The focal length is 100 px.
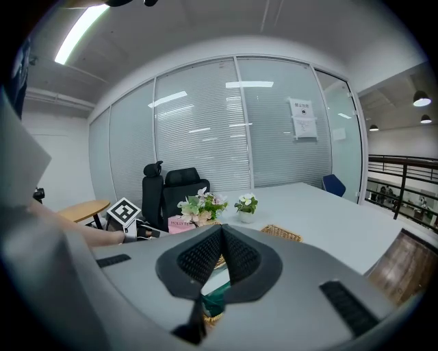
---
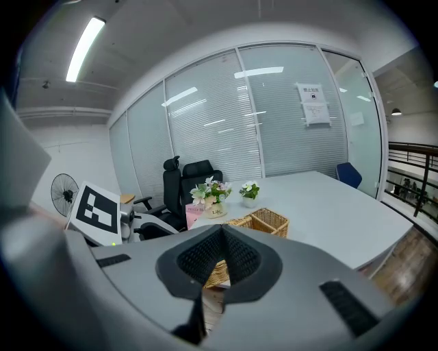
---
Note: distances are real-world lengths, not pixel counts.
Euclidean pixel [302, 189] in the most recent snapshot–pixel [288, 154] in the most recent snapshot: 496mm.
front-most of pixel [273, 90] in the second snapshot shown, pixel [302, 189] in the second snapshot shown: Pixel [302, 189] in the second snapshot shown.
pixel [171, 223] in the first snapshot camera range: 725mm.
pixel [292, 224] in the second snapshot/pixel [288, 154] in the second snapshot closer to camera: Pixel [292, 224] in the second snapshot.
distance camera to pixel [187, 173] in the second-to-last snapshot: 1020mm.
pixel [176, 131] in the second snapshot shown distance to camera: 1251mm.
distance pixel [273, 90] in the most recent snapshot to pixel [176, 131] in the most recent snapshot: 1260mm.
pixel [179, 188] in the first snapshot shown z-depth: 987mm.
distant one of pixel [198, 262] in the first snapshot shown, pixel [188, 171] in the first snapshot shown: Pixel [188, 171] in the first snapshot shown.
